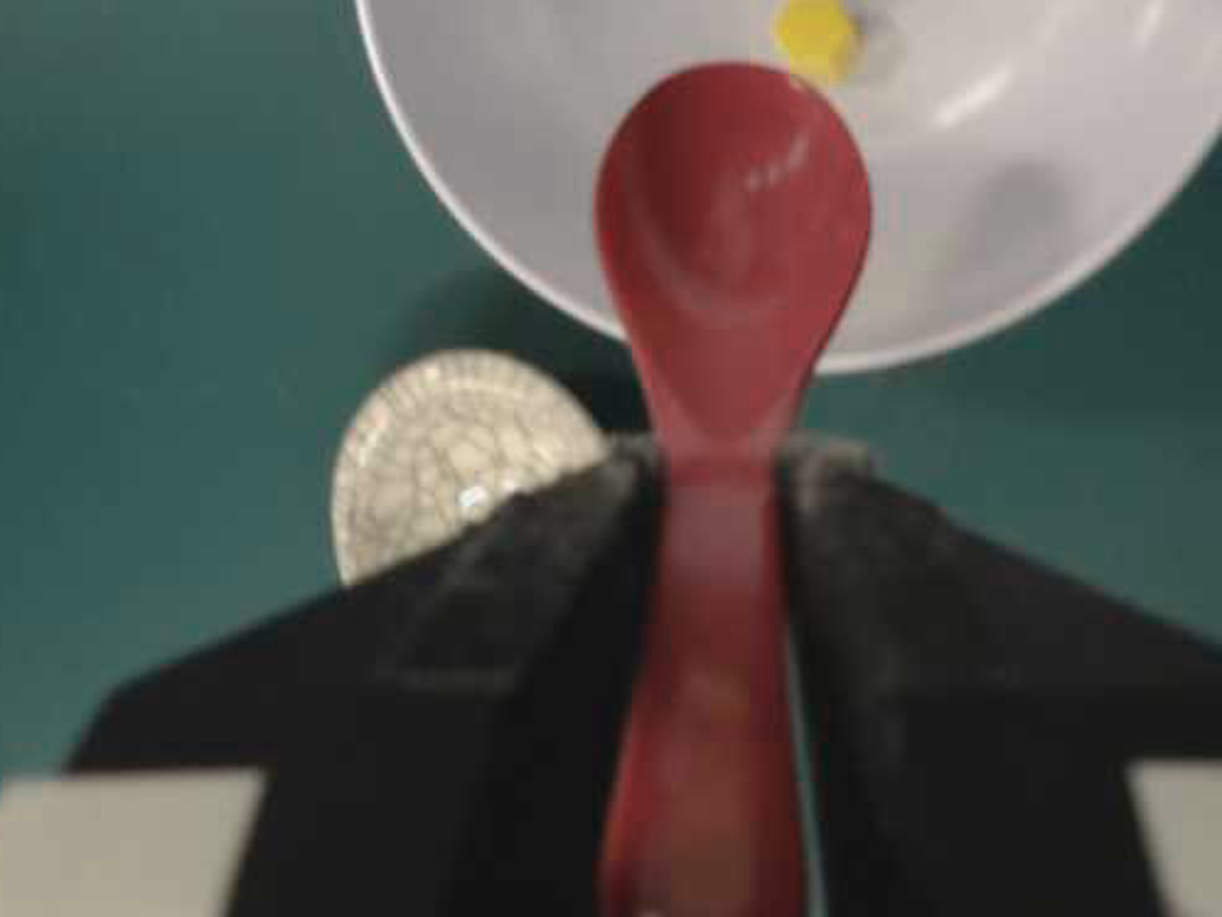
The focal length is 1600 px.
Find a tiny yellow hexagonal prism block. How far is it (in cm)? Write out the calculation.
Pixel: (812, 30)
Endpoints: (773, 36), (856, 36)
Size in pixels = 856 - 773 = 83 px
Real size ≈ 1.4 cm
Distance from the camera = focal length · real size / size in pixels = 1600 · 1.4 / 83 = 27.0 cm
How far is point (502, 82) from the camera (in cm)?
27.7
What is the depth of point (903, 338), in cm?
24.8
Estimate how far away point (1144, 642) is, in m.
0.095
